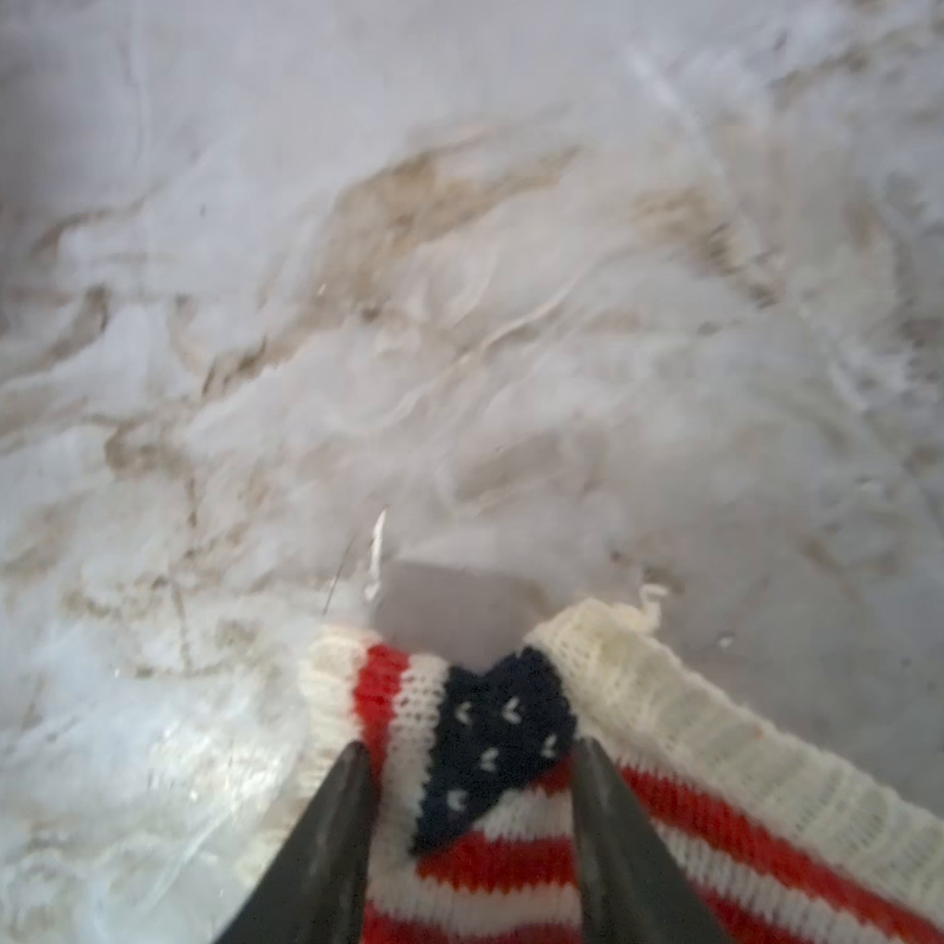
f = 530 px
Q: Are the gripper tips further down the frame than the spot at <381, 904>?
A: No
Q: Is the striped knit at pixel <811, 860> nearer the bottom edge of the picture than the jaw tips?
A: Yes
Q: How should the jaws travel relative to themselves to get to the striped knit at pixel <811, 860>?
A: Right by 62mm, down by 15mm and back by 7mm
